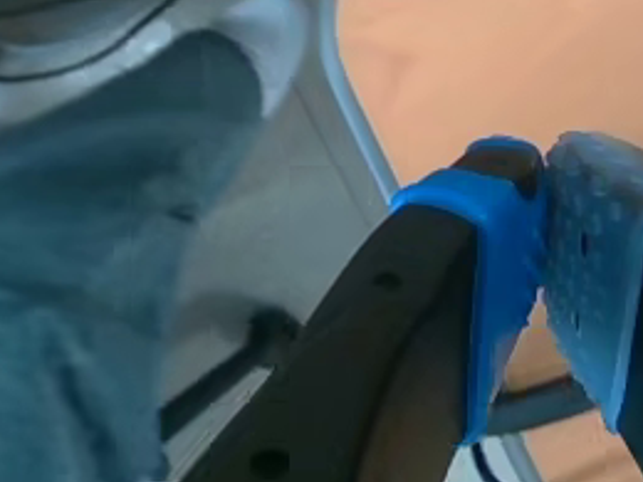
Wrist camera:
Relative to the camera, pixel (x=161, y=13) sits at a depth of 108.3 cm.
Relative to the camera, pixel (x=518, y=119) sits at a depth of 32.4 cm.
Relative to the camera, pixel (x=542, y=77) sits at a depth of 31.8 cm.
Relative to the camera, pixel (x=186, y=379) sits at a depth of 122.5 cm.
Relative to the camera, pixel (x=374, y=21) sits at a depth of 32.1 cm.
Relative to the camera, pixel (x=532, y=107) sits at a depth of 32.2 cm.
